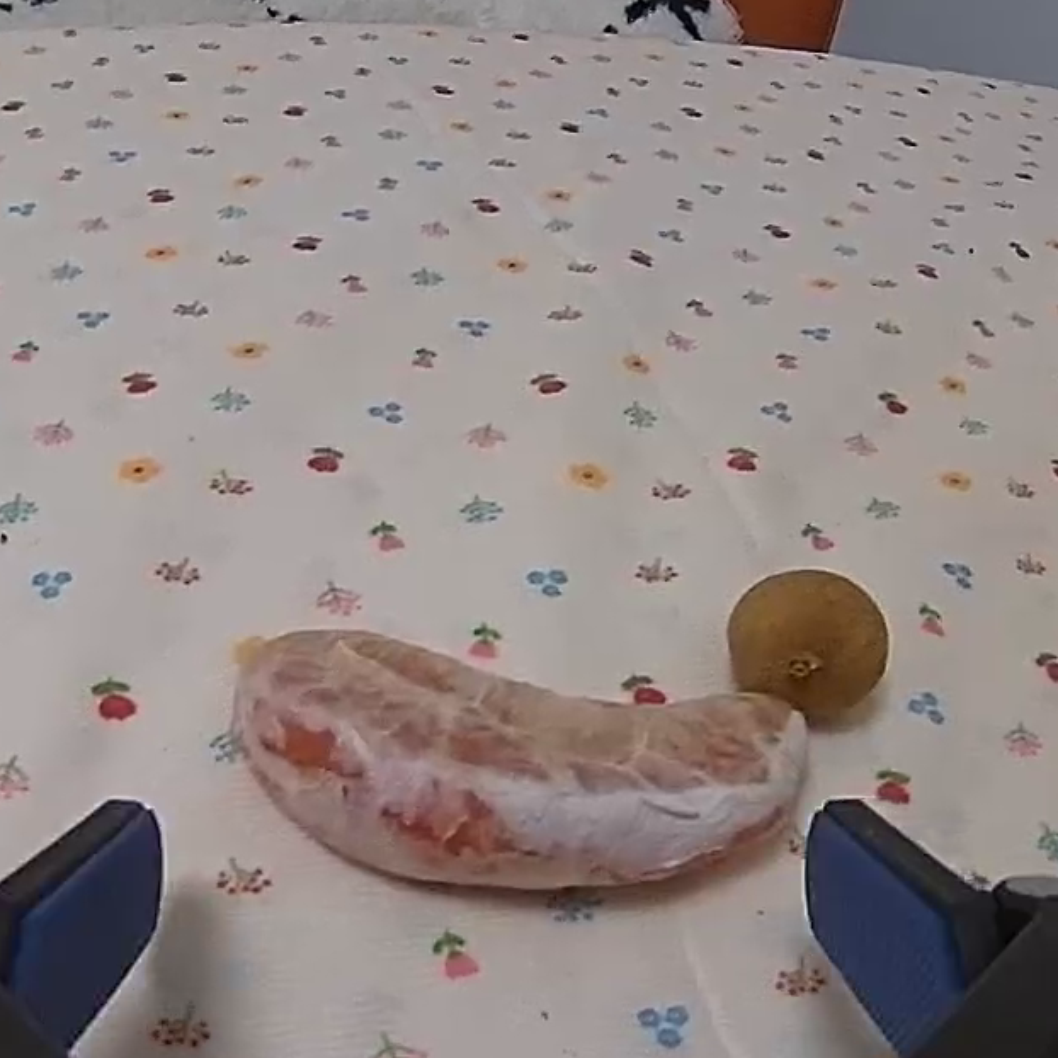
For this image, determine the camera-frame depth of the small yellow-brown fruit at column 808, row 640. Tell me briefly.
Somewhere near 20.2 cm.
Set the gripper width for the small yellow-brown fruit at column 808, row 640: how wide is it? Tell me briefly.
That'd be about 2.8 cm.
